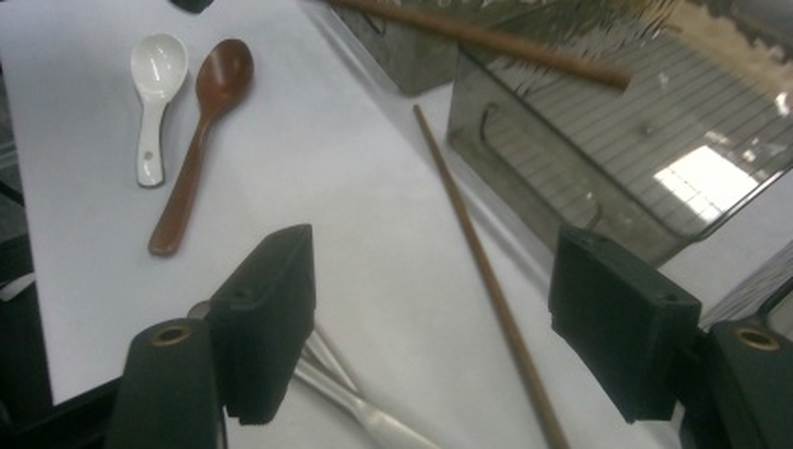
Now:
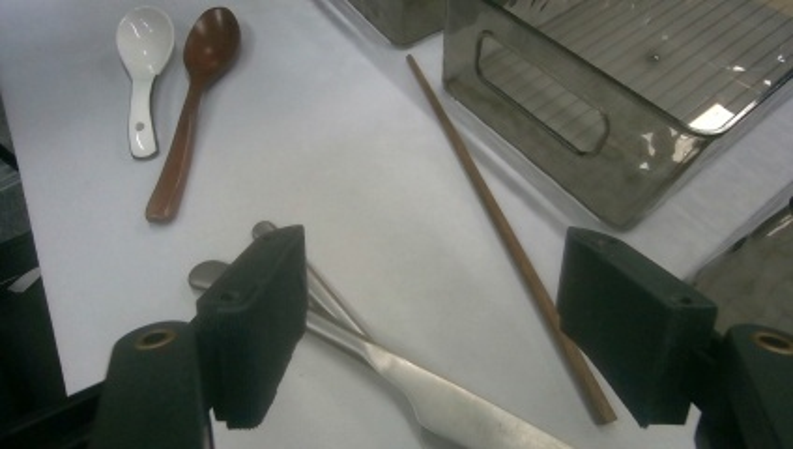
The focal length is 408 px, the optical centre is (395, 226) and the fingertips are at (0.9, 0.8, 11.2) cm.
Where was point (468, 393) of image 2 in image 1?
out of view
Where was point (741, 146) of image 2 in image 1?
[719, 225]
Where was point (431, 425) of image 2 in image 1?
out of view
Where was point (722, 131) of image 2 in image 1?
[701, 234]
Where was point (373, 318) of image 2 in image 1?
[365, 373]
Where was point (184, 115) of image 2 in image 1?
[193, 147]
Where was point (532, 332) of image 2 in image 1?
[514, 396]
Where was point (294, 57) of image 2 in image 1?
[304, 94]
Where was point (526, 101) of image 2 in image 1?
[522, 165]
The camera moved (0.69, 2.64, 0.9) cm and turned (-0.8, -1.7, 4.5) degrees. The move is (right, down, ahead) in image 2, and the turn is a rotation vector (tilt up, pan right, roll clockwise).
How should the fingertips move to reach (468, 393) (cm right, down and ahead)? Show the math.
Same point in image 1: out of view, so can't triangulate
Depth ≈ 16.4 cm
Right of the camera = (x − centre x) × depth / focal length = (468 − 395) × 16.4 / 408 = 2.9 cm
Down from the camera = (y − centre y) × depth / focal length = (393 − 226) × 16.4 / 408 = 6.7 cm
Offset = (right, down, depth) − fingertips = (2.9, 6.7, 16.4) − (0.9, 0.8, 11.2) = (2.0, 5.9, 5.2) cm
Between the fingers? no
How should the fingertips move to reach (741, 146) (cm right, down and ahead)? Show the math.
Same point in image 1: (719, 225)
Lens distortion: small
Without the rotation = (719, 225) rotated by (0.8, 1.7, -4.5) degrees = (738, 193)
Shift in y = 193 − 146 = 47 px
Pixels from centre = 193 − 226 = -33 px
Depth = (focal length × move down − pixels from centre × move ahead) / shift = (408 × 2.64 − (-33) × 0.9) / 47 = (1077.12 − (-29.7)) / 47 = 1106.82 / 47 = 23.5 cm
Right of the camera ≈ 20.2 cm
Down from the camera ≈ -4.7 cm
Offset = (right, down, depth) − fingertips = (20.2, -4.7, 23.5) − (0.9, 0.8, 11.2) = (19.3, -5.5, 12.3) cm
Between the fingers? no
